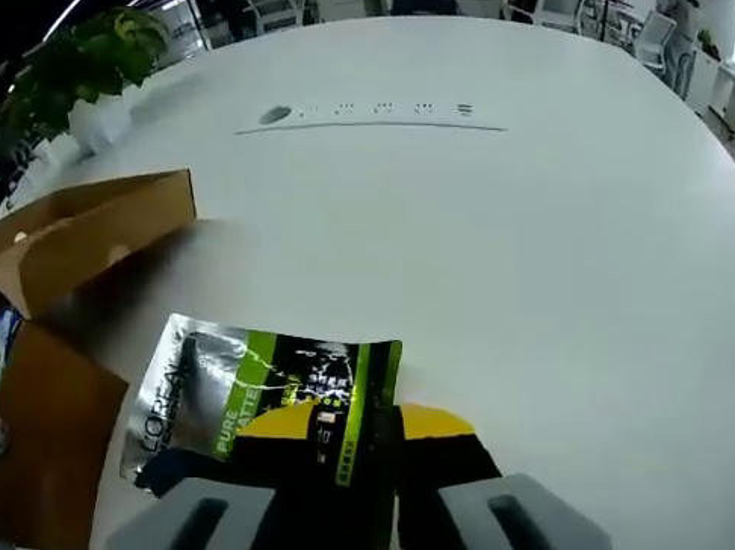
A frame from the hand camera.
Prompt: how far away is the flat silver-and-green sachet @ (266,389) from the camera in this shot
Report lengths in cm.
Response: The flat silver-and-green sachet @ (266,389) is at a depth of 14.1 centimetres.

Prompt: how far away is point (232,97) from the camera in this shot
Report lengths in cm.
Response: Point (232,97) is at a depth of 40.7 centimetres.

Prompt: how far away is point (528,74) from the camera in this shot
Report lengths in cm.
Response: Point (528,74) is at a depth of 33.2 centimetres.

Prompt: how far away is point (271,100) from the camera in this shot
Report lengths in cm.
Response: Point (271,100) is at a depth of 36.4 centimetres.

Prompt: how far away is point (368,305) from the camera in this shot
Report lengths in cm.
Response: Point (368,305) is at a depth of 17.6 centimetres.

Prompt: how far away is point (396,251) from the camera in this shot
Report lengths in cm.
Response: Point (396,251) is at a depth of 19.4 centimetres.

